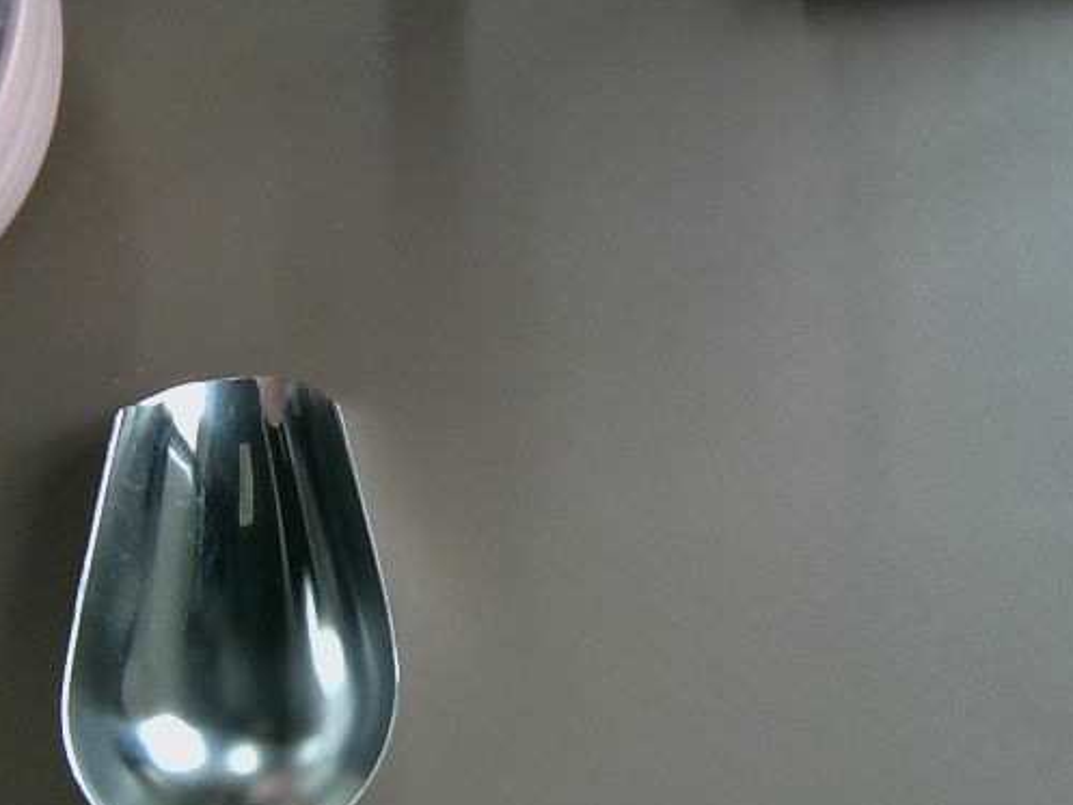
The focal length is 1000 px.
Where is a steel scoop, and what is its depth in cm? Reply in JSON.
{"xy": [229, 607], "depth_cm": 30.0}
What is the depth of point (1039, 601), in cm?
33.1
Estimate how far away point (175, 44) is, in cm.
32.6
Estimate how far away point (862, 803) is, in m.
0.328
